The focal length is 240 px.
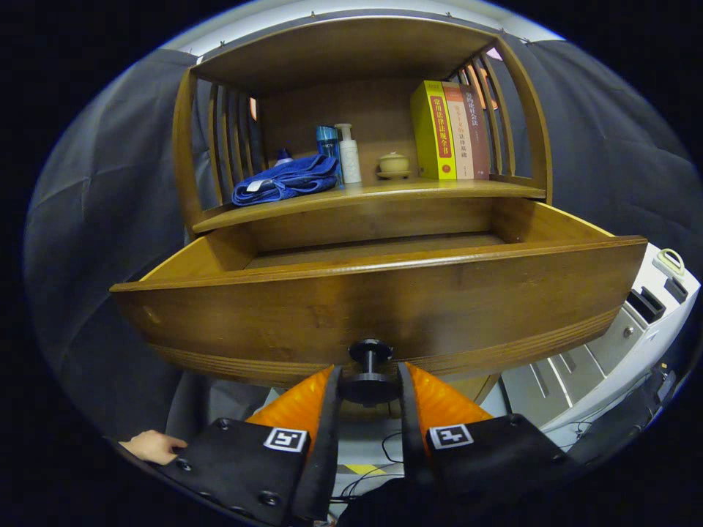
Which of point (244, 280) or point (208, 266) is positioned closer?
point (244, 280)

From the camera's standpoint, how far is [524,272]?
0.127 metres

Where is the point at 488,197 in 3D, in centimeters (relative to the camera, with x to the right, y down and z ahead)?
(26.2, -15.1, 39.6)

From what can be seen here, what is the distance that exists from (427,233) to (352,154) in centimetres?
29.8

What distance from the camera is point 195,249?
0.993 ft

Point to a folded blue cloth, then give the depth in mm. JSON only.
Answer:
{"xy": [286, 179], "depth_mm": 364}

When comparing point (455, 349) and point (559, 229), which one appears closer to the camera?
point (455, 349)

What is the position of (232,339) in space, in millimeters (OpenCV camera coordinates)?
(-95, 67, 164)

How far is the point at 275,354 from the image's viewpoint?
6.58 inches

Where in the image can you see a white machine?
(627, 337)

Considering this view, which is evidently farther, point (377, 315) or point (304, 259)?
point (304, 259)

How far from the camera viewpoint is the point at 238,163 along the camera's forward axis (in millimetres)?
450

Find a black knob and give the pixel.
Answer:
(370,369)

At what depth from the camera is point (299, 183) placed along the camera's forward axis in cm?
37.7

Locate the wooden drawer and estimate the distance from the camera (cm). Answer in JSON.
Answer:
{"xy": [378, 300], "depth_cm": 14.1}

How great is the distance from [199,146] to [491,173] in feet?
3.751

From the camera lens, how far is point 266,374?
0.563ft

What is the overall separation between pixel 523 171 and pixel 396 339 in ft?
3.210

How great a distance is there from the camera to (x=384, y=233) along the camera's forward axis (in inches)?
18.02

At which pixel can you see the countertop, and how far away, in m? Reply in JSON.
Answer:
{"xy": [370, 194], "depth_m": 0.284}

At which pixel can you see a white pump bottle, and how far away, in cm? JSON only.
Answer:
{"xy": [349, 154], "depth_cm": 53.4}

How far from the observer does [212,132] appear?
0.337 m

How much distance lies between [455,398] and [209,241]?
38.9 centimetres
